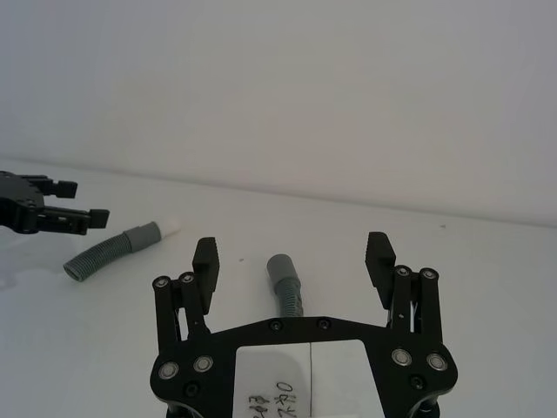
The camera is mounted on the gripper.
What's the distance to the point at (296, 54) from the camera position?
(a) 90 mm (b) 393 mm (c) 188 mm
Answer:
b
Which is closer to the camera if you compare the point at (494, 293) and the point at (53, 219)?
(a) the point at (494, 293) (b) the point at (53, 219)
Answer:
b
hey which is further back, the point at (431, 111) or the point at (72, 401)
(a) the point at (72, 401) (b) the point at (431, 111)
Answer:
b
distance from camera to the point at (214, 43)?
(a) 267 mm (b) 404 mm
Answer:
b
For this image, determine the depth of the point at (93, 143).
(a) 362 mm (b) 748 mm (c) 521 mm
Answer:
c
